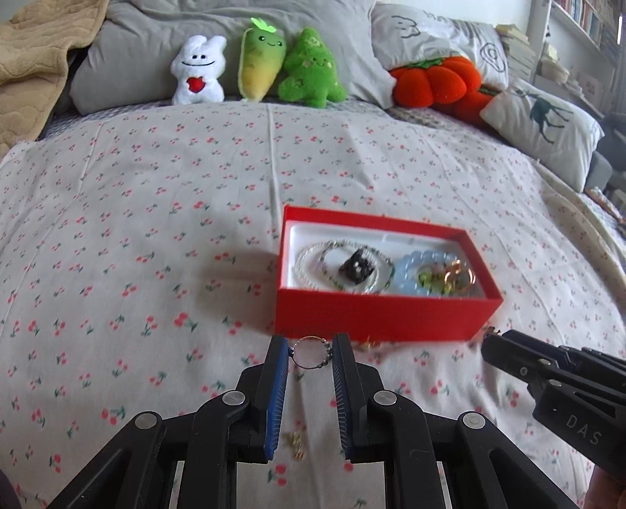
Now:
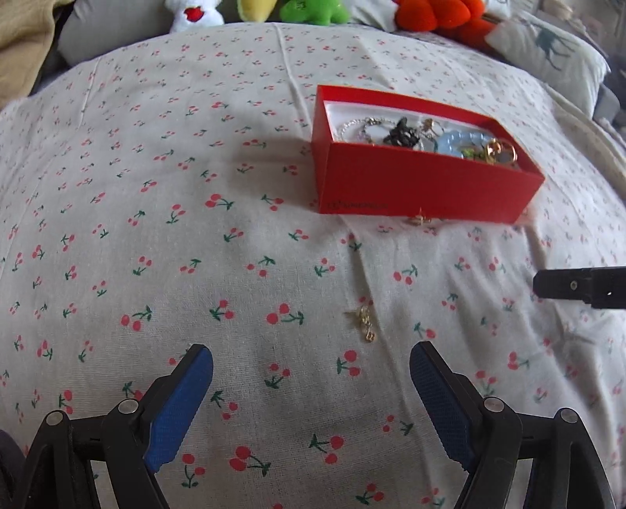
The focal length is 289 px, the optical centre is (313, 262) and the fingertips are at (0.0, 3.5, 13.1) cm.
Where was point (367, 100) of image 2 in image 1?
[332, 221]
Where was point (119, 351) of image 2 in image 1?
[99, 437]
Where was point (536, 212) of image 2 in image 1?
[498, 324]
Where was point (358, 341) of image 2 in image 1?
[288, 458]
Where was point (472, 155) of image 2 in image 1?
[429, 277]
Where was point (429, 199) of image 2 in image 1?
[376, 329]
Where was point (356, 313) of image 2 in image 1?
[290, 435]
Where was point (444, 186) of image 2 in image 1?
[391, 319]
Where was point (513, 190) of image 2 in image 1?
[467, 315]
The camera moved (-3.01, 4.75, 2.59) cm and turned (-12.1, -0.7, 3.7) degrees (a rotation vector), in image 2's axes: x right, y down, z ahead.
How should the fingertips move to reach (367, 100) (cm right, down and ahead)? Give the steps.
Same point in image 1: (332, 221)
Lens distortion: too large to triangulate
Depth ≈ 21.5 cm
Right of the camera ≈ 4.6 cm
Down from the camera ≈ -13.8 cm
From the fingertips = (right, down, depth) - fingertips = (4.6, -13.8, 21.5) - (0.0, 3.5, 13.1) = (4.6, -17.3, 8.4) cm
If I closed now, would that point be between the fingertips? no
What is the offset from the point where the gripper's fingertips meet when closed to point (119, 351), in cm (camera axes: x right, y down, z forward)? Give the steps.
Same point in image 1: (99, 437)
Lens distortion: too large to triangulate
Depth ≈ 12.4 cm
Right of the camera ≈ -10.4 cm
Down from the camera ≈ 4.8 cm
From the fingertips = (right, down, depth) - fingertips = (-10.4, 4.8, 12.4) - (0.0, 3.5, 13.1) = (-10.4, 1.3, -0.7) cm
If I closed now, would that point be between the fingertips? no
